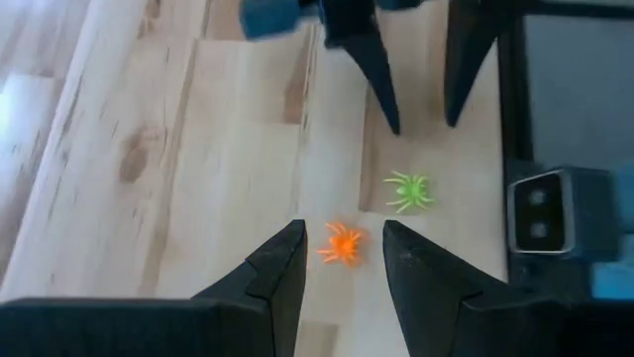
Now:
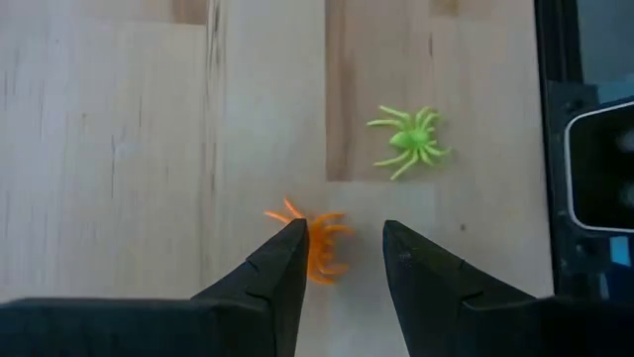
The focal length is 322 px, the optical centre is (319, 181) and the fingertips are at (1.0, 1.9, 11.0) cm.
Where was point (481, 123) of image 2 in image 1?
[458, 184]
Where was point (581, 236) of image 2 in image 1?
[527, 261]
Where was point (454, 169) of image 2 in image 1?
[437, 210]
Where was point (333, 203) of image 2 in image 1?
[360, 223]
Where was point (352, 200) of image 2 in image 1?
[372, 222]
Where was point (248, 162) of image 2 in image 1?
[316, 197]
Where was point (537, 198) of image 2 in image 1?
[495, 232]
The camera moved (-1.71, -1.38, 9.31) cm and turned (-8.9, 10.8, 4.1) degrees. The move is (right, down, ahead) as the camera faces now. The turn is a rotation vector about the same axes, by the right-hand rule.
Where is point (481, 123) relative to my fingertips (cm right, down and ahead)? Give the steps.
Same point in image 1: (458, 184)
Lens distortion: small
With the camera's turn undone = (458, 184) rotated by (8.9, -10.8, -4.1) degrees = (390, 127)
Shift in x = 390 - 481 = -91 px
Pixels from centre = 390 - 319 = 71 px
Depth = (focal length * move right - pixels from centre * move ahead) / shift = (322 * (-1.71) - 71 * 9.31) / (-91) = (-550.62 - 661.01) / (-91) = -1211.63 / (-91) = 13.3 cm
Right of the camera = (x - centre x) * depth / focal length = (481 - 319) * 13.3 / 322 = 6.7 cm
Down from the camera = (y - centre y) * depth / focal length = (123 - 181) * 13.3 / 322 = -2.4 cm
Offset = (right, down, depth) - fingertips = (6.7, -2.4, 13.3) - (1.0, 1.9, 11.0) = (5.7, -4.3, 2.3) cm
Between the fingers? no
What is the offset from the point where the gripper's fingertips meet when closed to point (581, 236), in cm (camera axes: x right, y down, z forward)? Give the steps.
Same point in image 1: (527, 261)
Lens distortion: small
With the camera's turn undone = (527, 261) rotated by (8.9, -10.8, -4.1) degrees = (449, 193)
Shift in x = 449 - 581 = -132 px
Pixels from centre = 449 - 319 = 130 px
Depth = (focal length * move right - pixels from centre * move ahead) / shift = (322 * (-1.71) - 130 * 9.31) / (-132) = (-550.62 - 1210.3) / (-132) = -1760.92 / (-132) = 13.3 cm
Right of the camera: about 11.0 cm
Down from the camera: about 2.3 cm
Offset = (right, down, depth) - fingertips = (11.0, 2.3, 13.3) - (1.0, 1.9, 11.0) = (10.0, 0.4, 2.3) cm
Between the fingers? no
